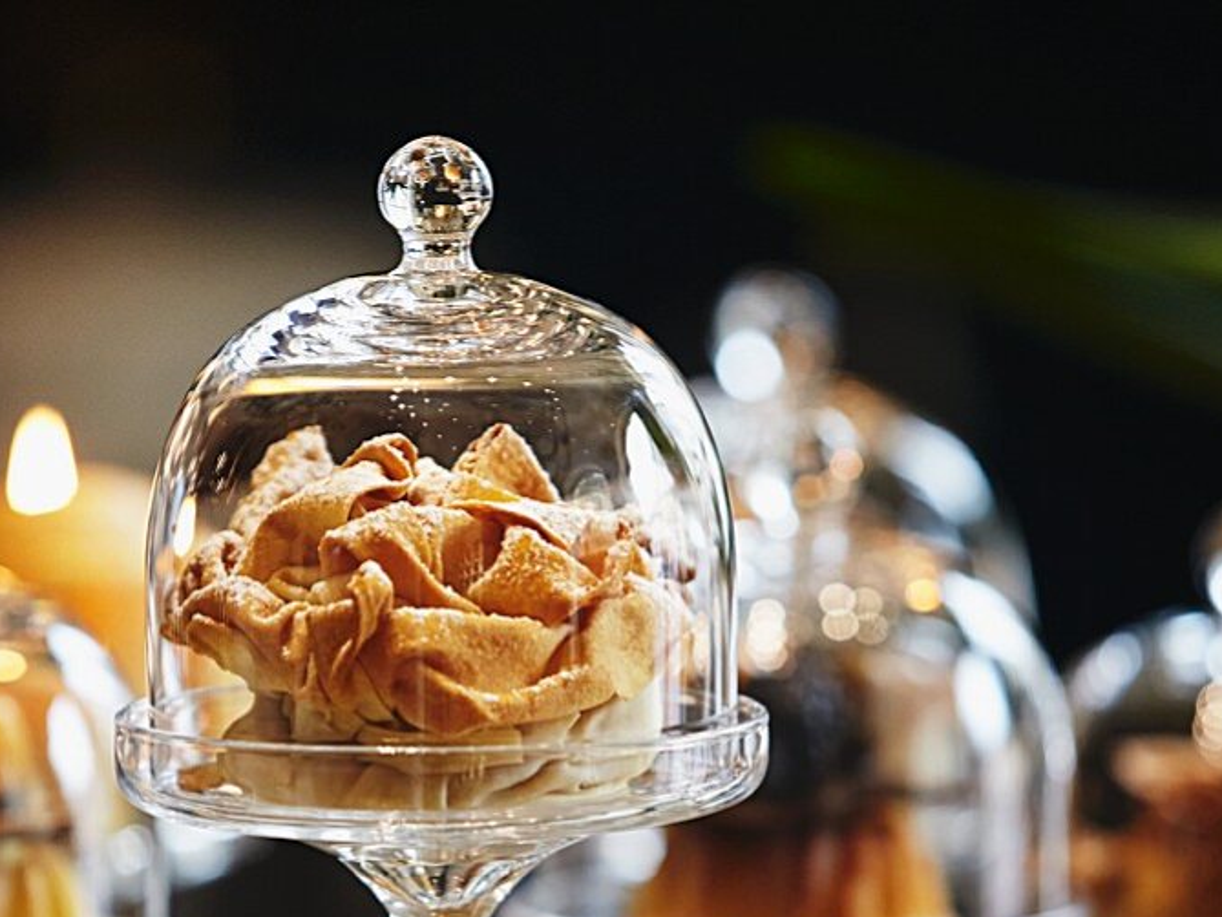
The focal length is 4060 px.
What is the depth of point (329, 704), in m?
0.648
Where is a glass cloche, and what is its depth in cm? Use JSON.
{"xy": [437, 528], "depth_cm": 65.2}
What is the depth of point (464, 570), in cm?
65.3
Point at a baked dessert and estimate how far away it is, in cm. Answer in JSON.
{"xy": [426, 621], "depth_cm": 64.3}
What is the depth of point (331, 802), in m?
0.647
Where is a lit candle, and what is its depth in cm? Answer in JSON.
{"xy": [61, 534], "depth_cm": 92.4}
